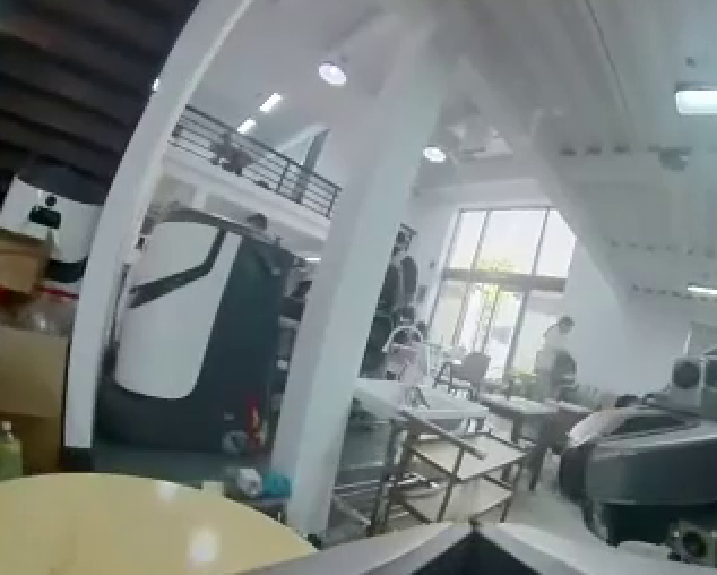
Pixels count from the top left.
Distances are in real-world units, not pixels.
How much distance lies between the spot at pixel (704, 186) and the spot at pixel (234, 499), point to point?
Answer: 3753 millimetres
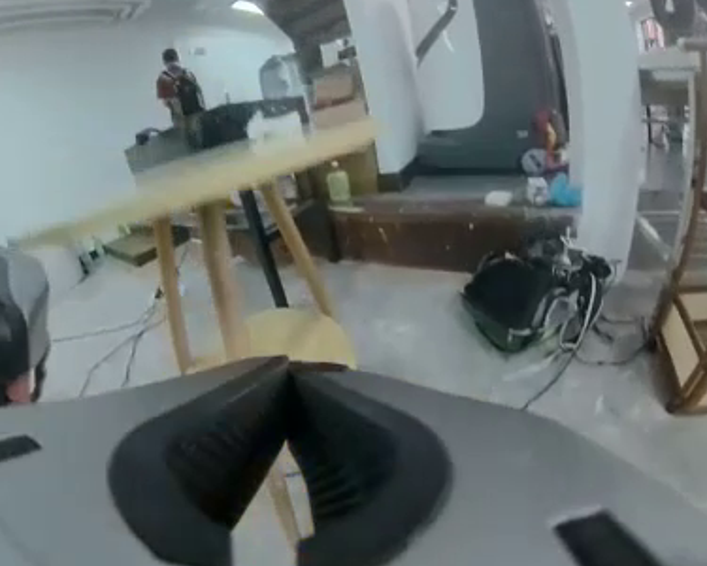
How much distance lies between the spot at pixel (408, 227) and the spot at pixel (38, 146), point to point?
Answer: 3255 millimetres
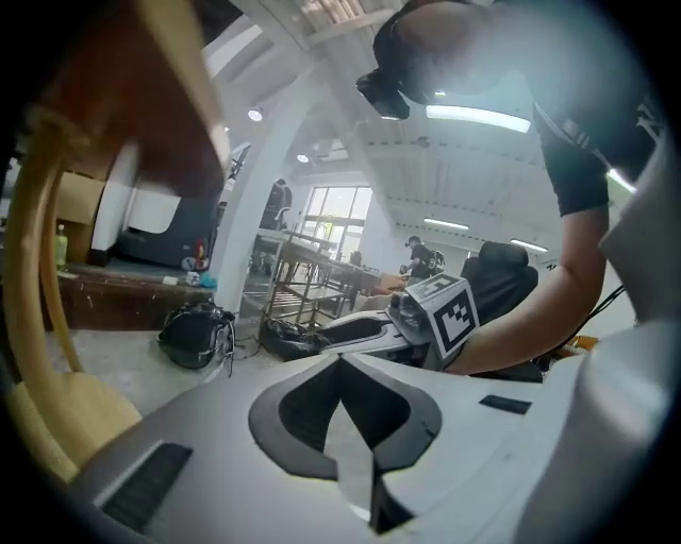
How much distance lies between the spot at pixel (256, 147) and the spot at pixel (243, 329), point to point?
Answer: 1461 millimetres
